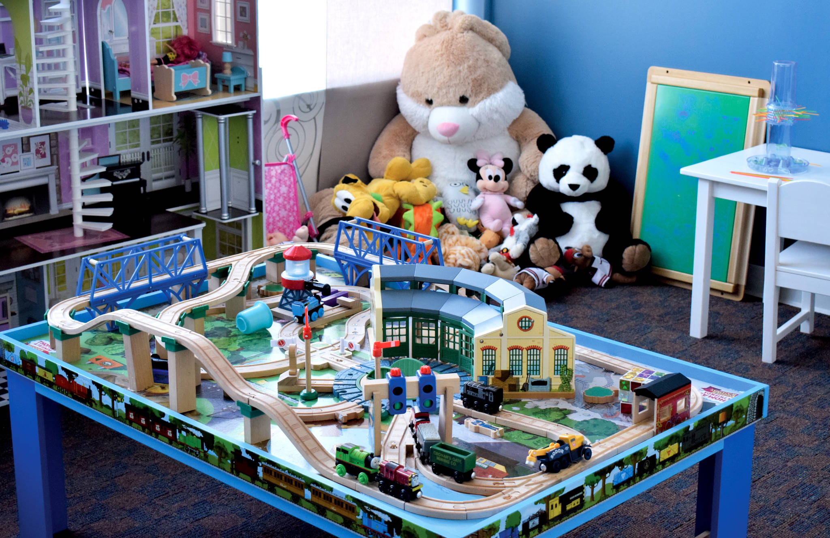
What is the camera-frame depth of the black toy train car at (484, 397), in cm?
199.4
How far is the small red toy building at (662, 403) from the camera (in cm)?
191.7
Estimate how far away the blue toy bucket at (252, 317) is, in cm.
239.8
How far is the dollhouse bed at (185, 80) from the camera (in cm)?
358.8
